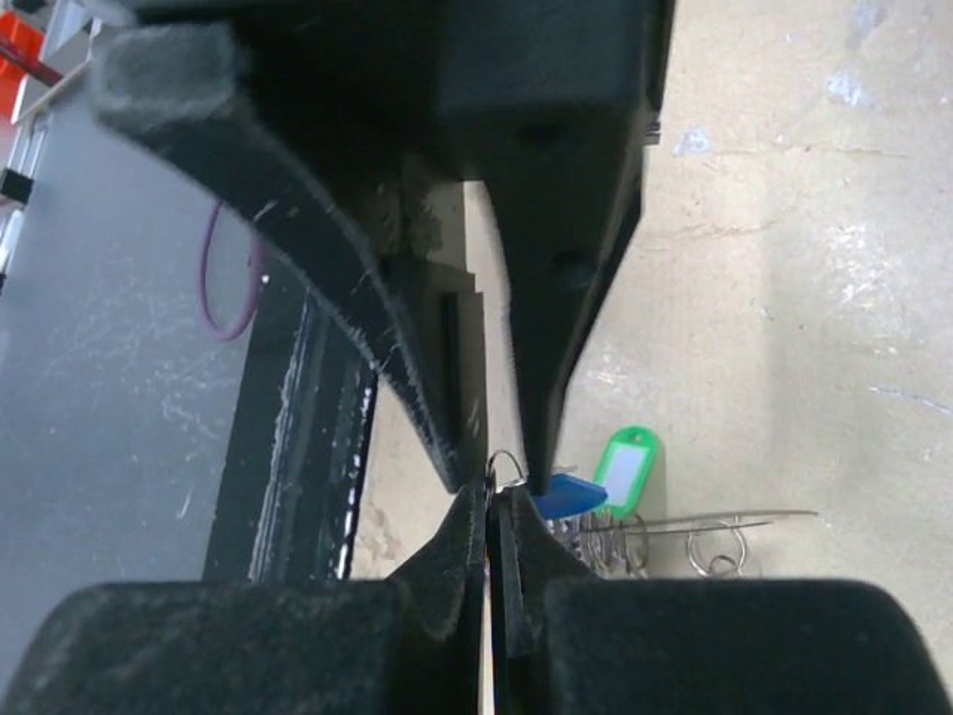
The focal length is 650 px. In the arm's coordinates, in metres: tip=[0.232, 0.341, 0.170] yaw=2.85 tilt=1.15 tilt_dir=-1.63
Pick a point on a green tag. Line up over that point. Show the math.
Green tag: at (629, 455)
Where the gripper would land: (667, 514)
Error right in the picture ≈ -0.013 m
Error up in the picture ≈ 0.026 m
Picture right, in the arm's axes = (cos(yaw), sin(yaw)) = (cos(2.85), sin(2.85)) = (-0.958, 0.287)
Picture up, in the arm's axes = (-sin(yaw), cos(yaw)) = (-0.287, -0.958)
Move = error right * picture right + error up * picture up = -0.013 * (-0.958, 0.287) + 0.026 * (-0.287, -0.958) = (0.005, -0.029) m
New position = tip + move = (0.232, 0.341) + (0.005, -0.029) = (0.237, 0.312) m
Distance to move = sqrt(0.005^2 + (-0.029)^2) = 0.029 m
Lined up before the move (within 0.02 m)? 0.029 >= 0.02, so no
